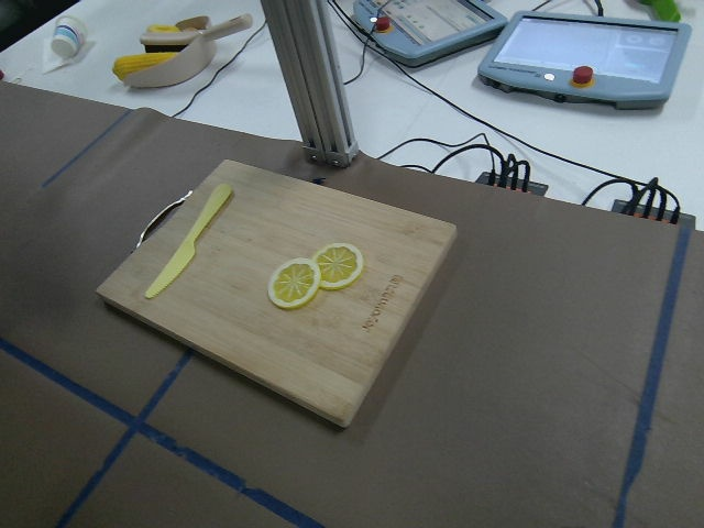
Let me know whether point (398,228) is farther from the camera than 1000 mm. Yes or no? -> No
Let me know whether point (369,238) is farther from the camera than 900 mm. Yes or no? -> No
Let me know whether point (681,323) is farther from the camera than 630 mm. Yes or no? -> No
Let me know whether point (424,23) is farther from the camera than 430 mm. Yes or no? -> Yes
Let me know whether point (131,39) is farther from the camera than 3000 mm. Yes or no? -> No
Let me know whether point (392,282) is farther from the camera than 600 mm. Yes or no? -> No
Estimate the real-world distance between point (424,23) and point (392,282). [mm] No need to be exact. Tell me briefly. -> Point (424,23) and point (392,282) are 702 mm apart.
Tell me the distance between the camera and point (637,34). [mm] No need to be exact. Tell me briefly. -> From the lens, point (637,34) is about 850 mm away.
